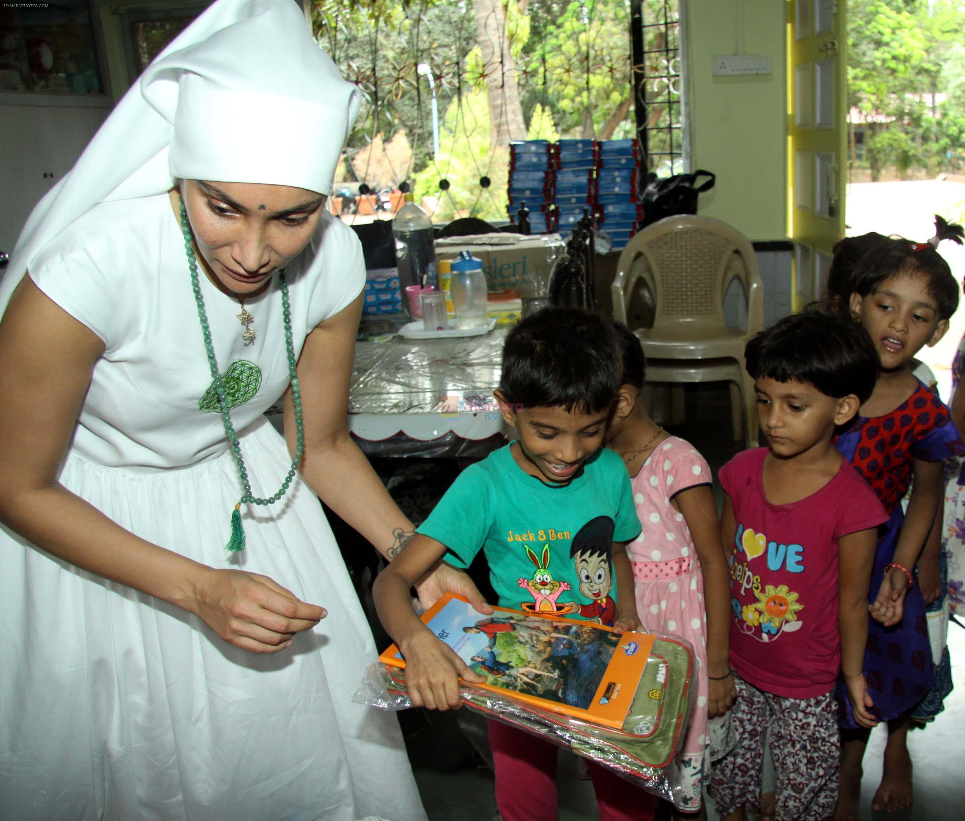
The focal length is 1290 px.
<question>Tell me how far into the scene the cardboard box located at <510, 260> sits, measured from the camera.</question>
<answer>2.91m</answer>
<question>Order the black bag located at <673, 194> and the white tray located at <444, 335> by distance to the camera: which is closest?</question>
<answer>the white tray</answer>
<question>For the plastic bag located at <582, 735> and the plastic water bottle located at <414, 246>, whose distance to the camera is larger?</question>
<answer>the plastic water bottle</answer>
